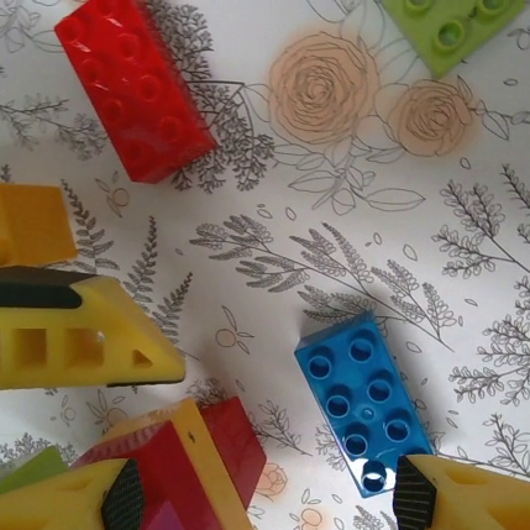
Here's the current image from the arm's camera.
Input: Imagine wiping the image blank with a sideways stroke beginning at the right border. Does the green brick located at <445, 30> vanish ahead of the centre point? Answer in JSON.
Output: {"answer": "yes"}
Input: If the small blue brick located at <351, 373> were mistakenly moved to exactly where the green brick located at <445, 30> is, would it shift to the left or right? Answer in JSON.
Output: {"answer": "right"}
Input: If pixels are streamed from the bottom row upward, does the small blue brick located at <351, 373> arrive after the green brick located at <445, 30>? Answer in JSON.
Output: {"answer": "no"}
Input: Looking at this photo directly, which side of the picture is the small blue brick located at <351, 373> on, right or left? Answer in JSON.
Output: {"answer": "right"}
